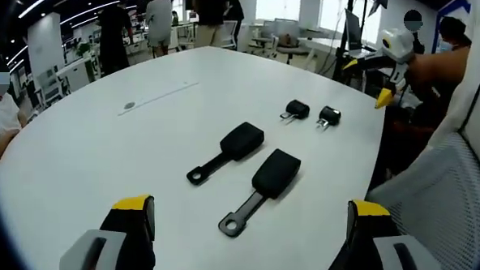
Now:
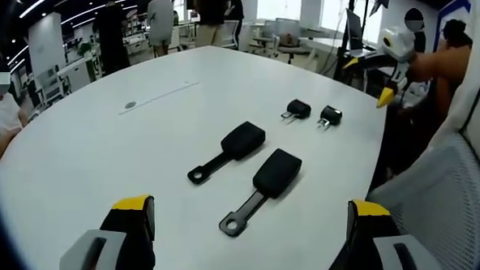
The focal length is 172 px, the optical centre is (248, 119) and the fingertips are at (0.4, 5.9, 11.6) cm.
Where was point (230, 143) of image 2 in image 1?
[229, 144]
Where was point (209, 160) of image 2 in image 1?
[208, 160]
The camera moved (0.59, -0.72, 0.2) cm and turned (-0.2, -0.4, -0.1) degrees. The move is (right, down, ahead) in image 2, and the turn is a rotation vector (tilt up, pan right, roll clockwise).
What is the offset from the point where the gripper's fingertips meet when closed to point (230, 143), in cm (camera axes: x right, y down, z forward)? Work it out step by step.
In image 1: (229, 144)
Lens distortion: small
Without the rotation = (229, 144) rotated by (0.2, 0.4, 0.1) degrees = (230, 143)
Parallax in x = 230 - 230 = 0 px, too small to triangulate
Depth by eye: about 29.3 cm
Right of the camera: about -3.1 cm
Down from the camera: about 4.3 cm
Offset = (right, down, depth) - fingertips = (-3.1, 4.3, 29.3) - (0.4, 5.9, 11.6) = (-3.5, -1.6, 17.7) cm
Between the fingers? no
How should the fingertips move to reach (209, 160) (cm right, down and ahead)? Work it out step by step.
In image 1: (208, 160)
Lens distortion: small
Without the rotation = (208, 160) rotated by (0.2, 0.4, 0.1) degrees = (209, 159)
Parallax in y = 159 - 160 = -1 px, too small to triangulate
Depth by eye: about 29.1 cm
Right of the camera: about -6.9 cm
Down from the camera: about 7.2 cm
Offset = (right, down, depth) - fingertips = (-6.9, 7.2, 29.1) - (0.4, 5.9, 11.6) = (-7.3, 1.3, 17.5) cm
Between the fingers? no
